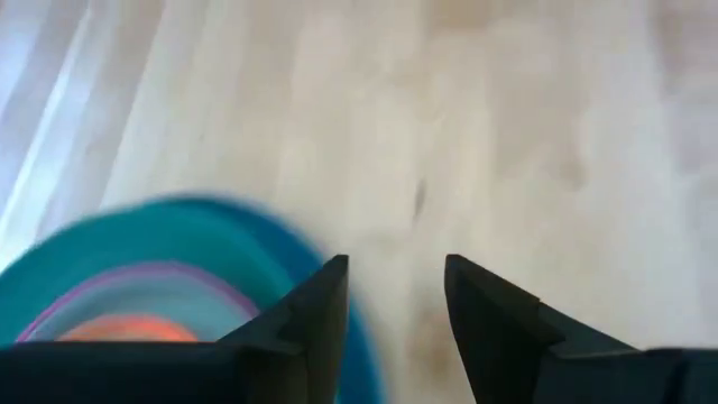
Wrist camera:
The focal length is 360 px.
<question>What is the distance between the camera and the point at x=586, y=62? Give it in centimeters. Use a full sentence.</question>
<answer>From where the picture was taken, the point at x=586, y=62 is about 22.3 cm away.</answer>
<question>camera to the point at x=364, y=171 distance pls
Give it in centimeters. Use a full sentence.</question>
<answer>The point at x=364, y=171 is at a depth of 23.1 cm.</answer>
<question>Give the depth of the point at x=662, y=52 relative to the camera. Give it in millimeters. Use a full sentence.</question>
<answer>The point at x=662, y=52 has a depth from the camera of 215 mm.</answer>
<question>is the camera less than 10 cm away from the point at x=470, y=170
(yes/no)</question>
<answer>no</answer>
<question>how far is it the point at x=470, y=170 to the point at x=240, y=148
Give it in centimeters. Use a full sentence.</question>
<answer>Going straight from the point at x=470, y=170 to the point at x=240, y=148 covers 15.6 cm.</answer>
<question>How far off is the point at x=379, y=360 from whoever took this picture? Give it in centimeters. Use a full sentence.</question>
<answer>The depth of the point at x=379, y=360 is 19.7 cm.</answer>
